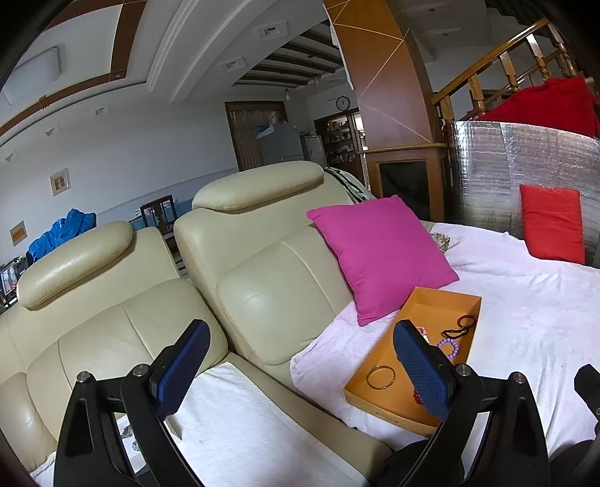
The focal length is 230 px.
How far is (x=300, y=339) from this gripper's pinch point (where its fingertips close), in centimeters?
48.1

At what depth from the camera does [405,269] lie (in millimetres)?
596

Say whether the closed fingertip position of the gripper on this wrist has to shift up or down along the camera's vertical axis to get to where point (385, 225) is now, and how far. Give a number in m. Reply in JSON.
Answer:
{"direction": "up", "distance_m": 0.131}

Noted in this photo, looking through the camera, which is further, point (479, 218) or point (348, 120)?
point (348, 120)

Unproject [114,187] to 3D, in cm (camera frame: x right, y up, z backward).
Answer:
(-292.1, 110.2, -265.4)

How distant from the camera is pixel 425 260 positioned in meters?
0.630

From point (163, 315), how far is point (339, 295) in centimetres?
50.3

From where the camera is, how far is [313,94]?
4.629 meters

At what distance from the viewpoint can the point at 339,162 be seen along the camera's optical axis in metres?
4.993

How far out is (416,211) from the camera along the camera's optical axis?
1089mm

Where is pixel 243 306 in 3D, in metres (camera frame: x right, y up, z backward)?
(-0.143, -0.127, -0.570)

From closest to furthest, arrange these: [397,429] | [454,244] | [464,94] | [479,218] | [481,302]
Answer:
[397,429]
[481,302]
[454,244]
[479,218]
[464,94]

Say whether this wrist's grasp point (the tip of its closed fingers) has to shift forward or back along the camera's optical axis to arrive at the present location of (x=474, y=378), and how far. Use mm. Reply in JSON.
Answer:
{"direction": "back", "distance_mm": 71}

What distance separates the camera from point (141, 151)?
9.287ft

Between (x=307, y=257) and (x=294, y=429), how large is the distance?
453mm

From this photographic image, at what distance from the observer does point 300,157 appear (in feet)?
14.305

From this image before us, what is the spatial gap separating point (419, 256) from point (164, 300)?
29.94 inches

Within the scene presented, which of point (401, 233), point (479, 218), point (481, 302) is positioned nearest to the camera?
point (481, 302)

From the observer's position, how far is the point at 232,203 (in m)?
0.663

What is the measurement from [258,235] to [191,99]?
4.237 metres

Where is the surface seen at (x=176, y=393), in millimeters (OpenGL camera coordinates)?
(-50, -55, -71)

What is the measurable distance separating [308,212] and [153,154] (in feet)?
12.138

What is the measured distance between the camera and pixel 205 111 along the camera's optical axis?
344.2cm

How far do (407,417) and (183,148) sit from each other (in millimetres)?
4352

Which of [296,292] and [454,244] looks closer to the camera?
[296,292]

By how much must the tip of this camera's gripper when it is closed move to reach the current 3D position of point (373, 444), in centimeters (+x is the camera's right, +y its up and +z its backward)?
(13.9, -31.7, -17.9)

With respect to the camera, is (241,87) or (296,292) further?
(241,87)
